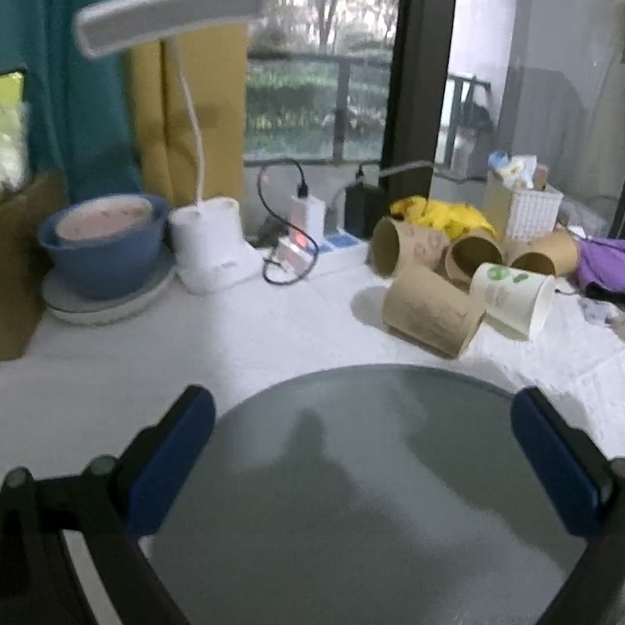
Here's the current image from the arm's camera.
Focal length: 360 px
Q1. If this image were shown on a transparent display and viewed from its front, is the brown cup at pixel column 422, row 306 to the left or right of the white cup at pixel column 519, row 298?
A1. left

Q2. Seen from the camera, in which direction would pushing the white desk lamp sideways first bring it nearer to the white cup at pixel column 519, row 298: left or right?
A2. right

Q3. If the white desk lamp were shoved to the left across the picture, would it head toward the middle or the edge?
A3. the edge

